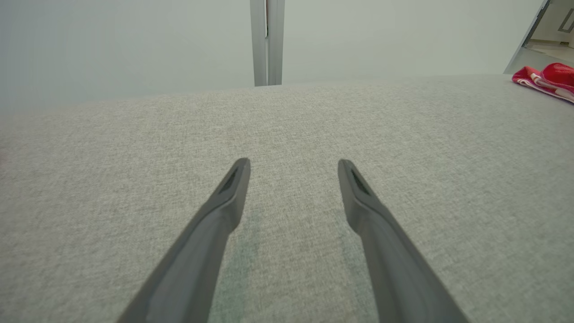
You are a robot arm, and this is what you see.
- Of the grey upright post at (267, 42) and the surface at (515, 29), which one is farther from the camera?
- The surface at (515, 29) is farther.
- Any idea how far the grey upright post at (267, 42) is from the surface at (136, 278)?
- Approximately 566 mm.
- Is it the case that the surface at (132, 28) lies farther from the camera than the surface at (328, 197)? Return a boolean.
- true
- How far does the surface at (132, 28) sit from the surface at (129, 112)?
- My estimate is 356 mm.
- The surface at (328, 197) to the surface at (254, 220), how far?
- About 46 mm, straight-line.
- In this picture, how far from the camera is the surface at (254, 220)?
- The camera is 118 mm from the surface at (254, 220).
